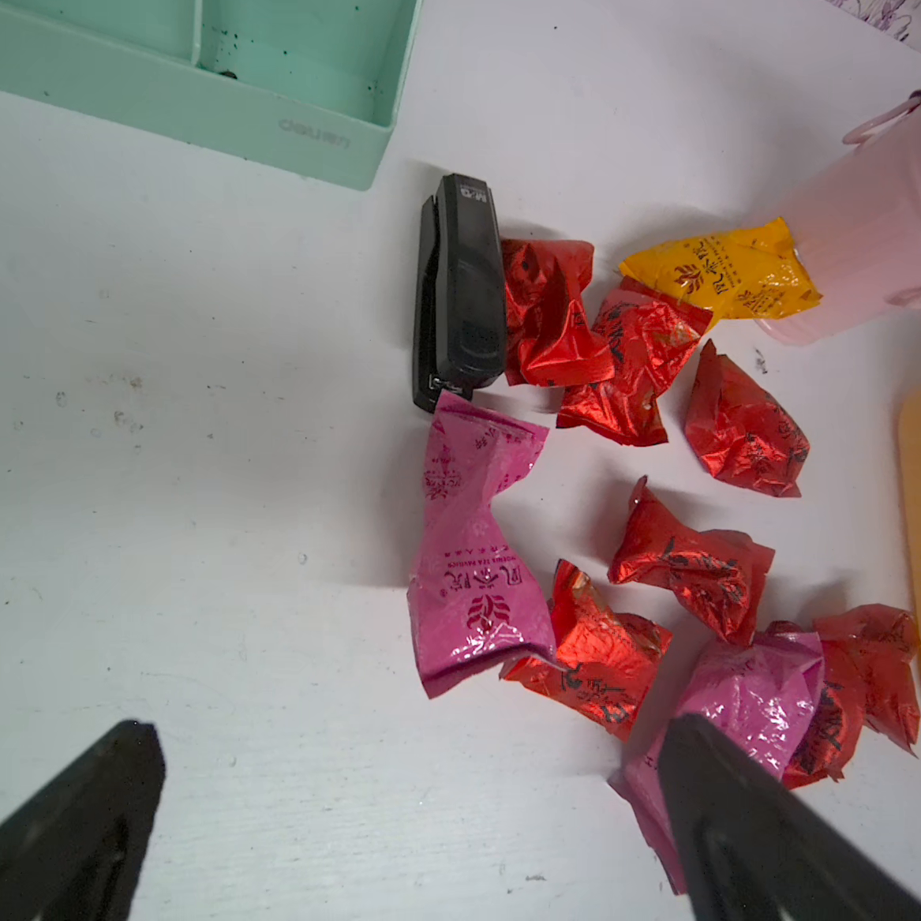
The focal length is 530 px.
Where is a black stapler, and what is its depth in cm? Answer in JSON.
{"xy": [458, 311], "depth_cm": 22.9}
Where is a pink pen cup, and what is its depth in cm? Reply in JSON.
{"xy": [900, 245], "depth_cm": 27.1}
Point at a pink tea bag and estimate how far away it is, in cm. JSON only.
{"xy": [479, 610], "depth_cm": 19.1}
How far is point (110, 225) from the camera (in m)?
0.229
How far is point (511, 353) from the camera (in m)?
0.255
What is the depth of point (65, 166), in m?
0.227
